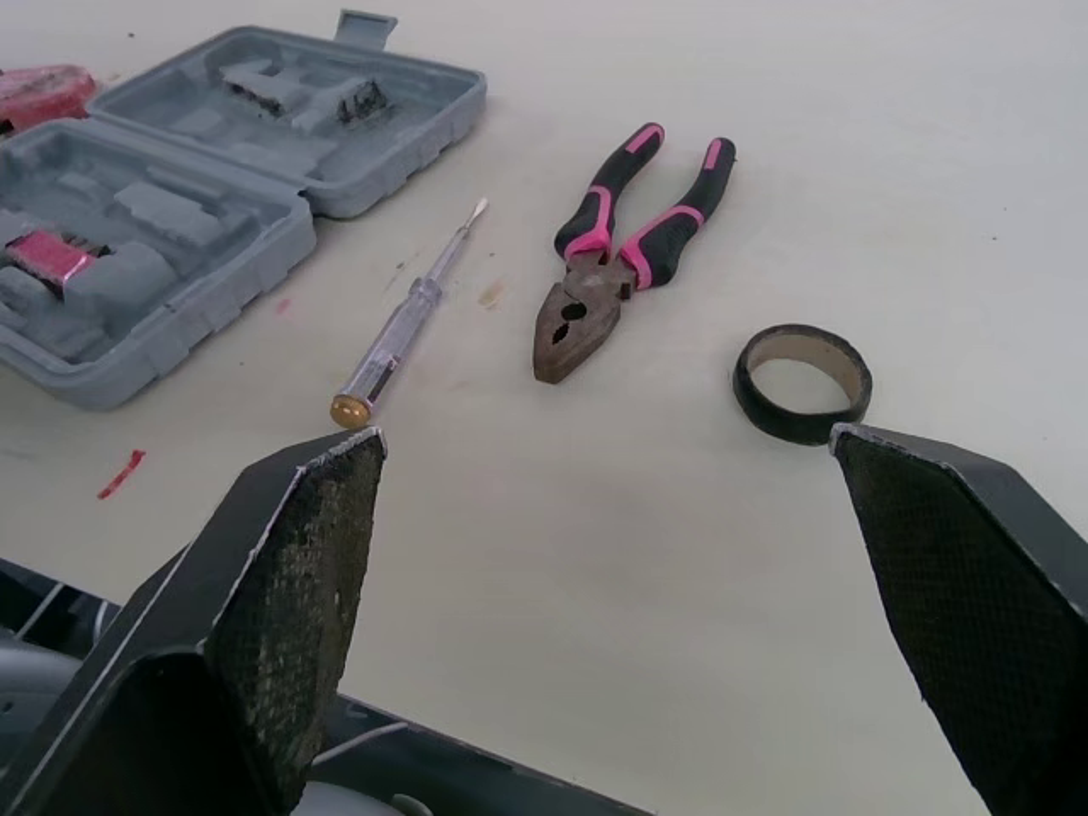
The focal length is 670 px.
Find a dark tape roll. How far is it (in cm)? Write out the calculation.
Position in the image: (806, 344)
Edges: (736, 362), (867, 405)
Apparent size = √((867 - 736)² + (405 - 362)²) = 138 px
Real size ≈ 4.1 cm
Distance = focal length · real size / apparent size = 670 · 4.1 / 138 = 19.9 cm
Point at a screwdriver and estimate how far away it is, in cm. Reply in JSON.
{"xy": [352, 403], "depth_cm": 21.7}
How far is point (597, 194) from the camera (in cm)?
27.3
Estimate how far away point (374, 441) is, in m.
0.096
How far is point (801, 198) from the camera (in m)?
0.274
